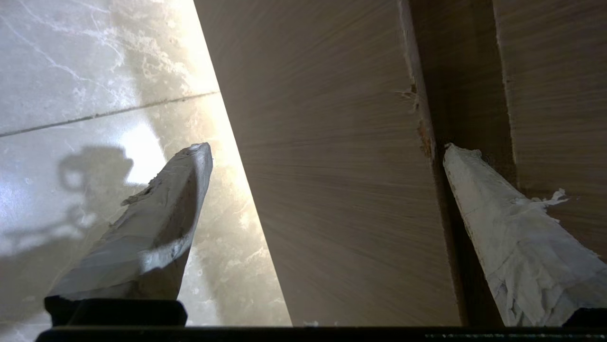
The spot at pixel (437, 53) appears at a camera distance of 4.6 in.
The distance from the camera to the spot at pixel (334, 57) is 5.7 in.
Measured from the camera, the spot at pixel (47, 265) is 17.2 in away.
